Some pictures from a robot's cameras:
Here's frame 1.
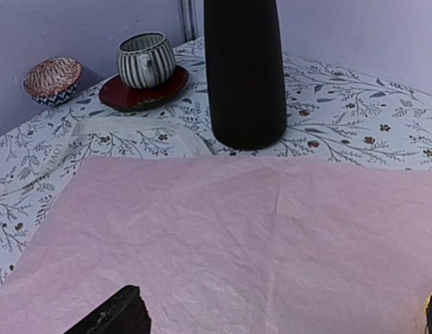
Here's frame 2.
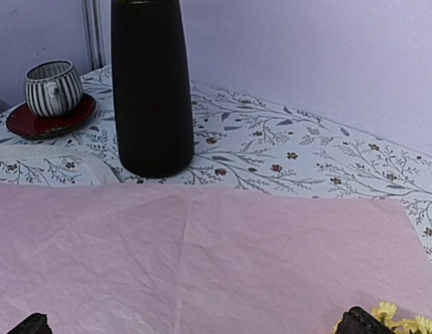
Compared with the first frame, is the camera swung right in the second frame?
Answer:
Yes
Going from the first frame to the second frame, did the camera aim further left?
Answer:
No
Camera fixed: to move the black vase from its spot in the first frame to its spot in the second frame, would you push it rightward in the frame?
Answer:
No
